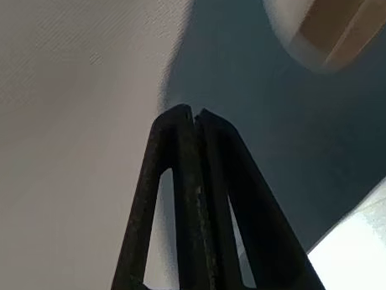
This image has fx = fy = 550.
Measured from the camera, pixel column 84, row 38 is 0.213 meters away.
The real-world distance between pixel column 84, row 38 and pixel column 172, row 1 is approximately 0.037 meters.
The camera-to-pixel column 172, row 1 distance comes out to 0.212 meters.
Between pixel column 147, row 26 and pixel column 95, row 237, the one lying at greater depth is pixel column 95, row 237.
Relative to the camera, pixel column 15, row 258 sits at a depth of 0.361 meters.
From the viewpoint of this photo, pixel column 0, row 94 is 0.224 meters away.
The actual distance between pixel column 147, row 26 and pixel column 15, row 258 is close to 0.214 meters.
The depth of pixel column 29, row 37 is 0.203 meters.
